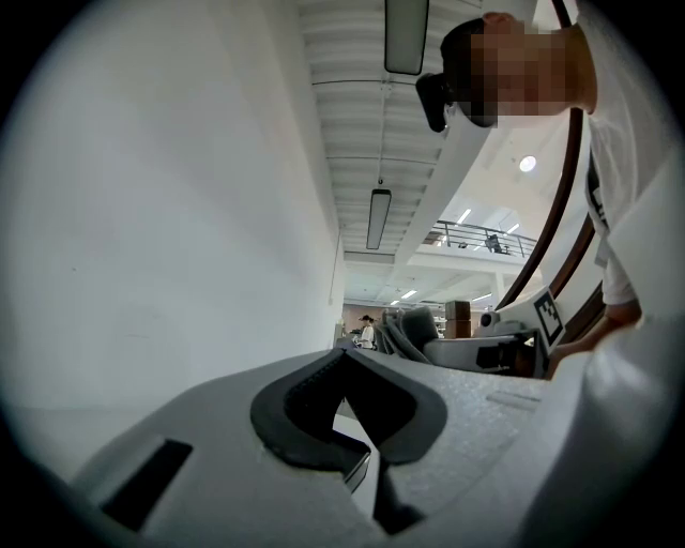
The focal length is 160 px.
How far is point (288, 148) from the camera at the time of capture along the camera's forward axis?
2.324ft

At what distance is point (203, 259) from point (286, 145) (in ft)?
2.293

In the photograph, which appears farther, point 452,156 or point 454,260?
point 454,260

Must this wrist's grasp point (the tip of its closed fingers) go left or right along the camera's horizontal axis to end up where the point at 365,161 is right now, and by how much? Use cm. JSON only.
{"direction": "right", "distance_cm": 22.5}

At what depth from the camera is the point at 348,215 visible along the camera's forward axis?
2447mm

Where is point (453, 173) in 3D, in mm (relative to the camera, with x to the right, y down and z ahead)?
(1077, -953, 1260)

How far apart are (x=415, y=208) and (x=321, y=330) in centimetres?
212.3

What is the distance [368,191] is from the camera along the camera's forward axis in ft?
6.281

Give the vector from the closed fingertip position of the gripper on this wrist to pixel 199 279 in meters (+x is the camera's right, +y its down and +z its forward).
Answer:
(-0.400, -0.029, 0.245)

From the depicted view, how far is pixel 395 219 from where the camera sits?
2.411 meters

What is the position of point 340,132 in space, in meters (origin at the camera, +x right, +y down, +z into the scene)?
(-0.022, -1.275, 1.210)

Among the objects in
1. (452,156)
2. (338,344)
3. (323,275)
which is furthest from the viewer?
(338,344)

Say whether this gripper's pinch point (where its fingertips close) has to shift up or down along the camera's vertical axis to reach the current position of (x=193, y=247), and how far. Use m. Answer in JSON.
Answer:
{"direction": "up", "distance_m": 0.113}

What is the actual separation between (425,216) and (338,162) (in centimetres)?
136.0

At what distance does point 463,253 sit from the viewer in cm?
338.4

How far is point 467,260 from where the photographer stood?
3373 mm

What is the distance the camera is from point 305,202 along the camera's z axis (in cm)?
108.9

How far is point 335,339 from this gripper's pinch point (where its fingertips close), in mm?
3498

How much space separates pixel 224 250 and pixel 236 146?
345 millimetres

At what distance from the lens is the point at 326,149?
54.93 inches

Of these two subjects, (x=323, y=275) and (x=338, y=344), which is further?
(x=338, y=344)

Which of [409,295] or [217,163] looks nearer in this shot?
[217,163]

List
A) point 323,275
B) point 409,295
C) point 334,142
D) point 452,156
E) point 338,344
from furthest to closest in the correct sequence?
point 409,295 > point 338,344 > point 323,275 > point 334,142 > point 452,156

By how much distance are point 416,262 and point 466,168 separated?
2669mm

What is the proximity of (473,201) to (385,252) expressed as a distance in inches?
113.19

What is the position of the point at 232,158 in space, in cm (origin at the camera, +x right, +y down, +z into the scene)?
(-35.0, -35.5, 39.0)

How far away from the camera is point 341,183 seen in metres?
1.836
